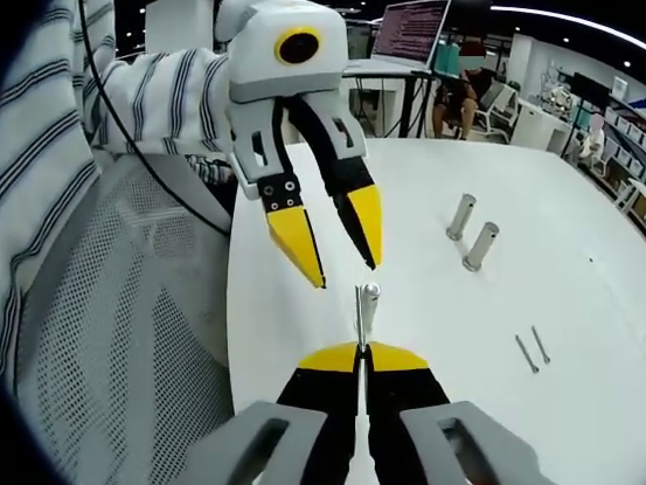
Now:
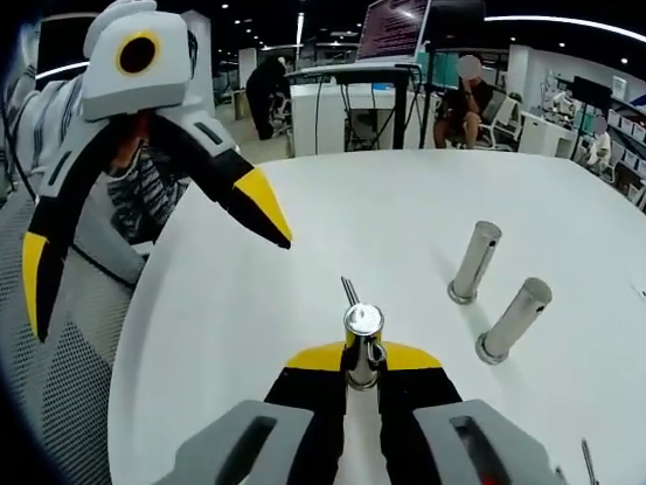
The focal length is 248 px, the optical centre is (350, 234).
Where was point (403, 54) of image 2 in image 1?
[418, 60]
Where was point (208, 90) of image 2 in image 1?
hidden
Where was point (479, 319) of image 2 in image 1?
[464, 249]
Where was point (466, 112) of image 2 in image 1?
[464, 99]
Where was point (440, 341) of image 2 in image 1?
[443, 257]
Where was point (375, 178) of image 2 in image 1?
[395, 161]
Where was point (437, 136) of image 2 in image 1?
[435, 117]
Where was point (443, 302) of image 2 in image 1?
[443, 238]
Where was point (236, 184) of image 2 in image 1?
moved
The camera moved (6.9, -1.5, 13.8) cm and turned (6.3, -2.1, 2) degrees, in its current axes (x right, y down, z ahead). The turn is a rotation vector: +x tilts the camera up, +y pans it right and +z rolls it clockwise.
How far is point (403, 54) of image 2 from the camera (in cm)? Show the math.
Same point in image 1: (418, 60)
Lens distortion: too large to triangulate
Depth ≈ 43.6 cm
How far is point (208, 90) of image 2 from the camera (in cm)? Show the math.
Same point in image 1: hidden, so can't triangulate
Depth ≈ 332.8 cm
